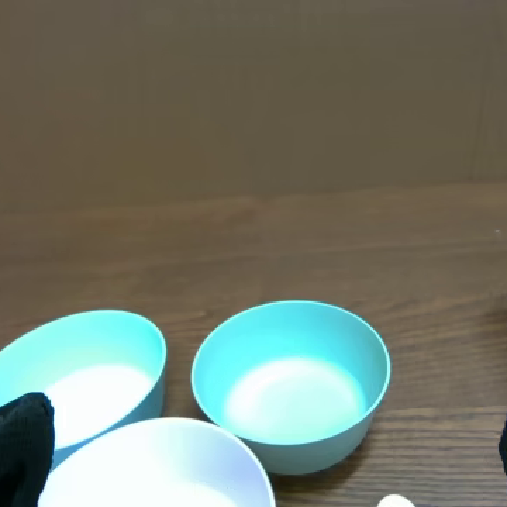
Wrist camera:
Estimate the straight-line distance from the gripper tips to the light-blue cup at (290, 365).
9.5 inches
